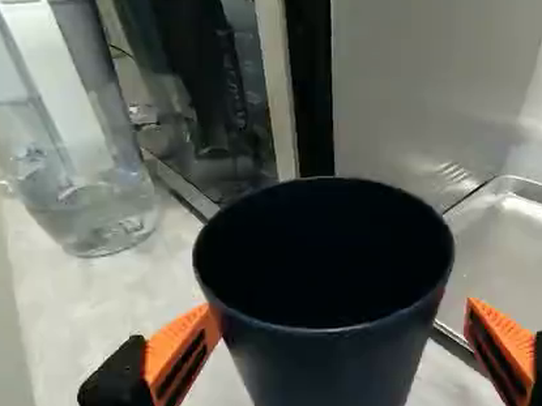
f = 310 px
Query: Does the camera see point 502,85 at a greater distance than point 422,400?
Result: Yes.
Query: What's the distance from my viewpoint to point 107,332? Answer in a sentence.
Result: The z-distance from the camera to point 107,332 is 30.1 cm.
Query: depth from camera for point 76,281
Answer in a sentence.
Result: Point 76,281 lies at roughly 37.1 cm from the camera.
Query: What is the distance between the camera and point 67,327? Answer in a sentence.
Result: The distance from the camera to point 67,327 comes out to 31.5 cm.
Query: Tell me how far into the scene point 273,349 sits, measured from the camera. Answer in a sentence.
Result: In this image, the depth of point 273,349 is roughly 8.3 cm.
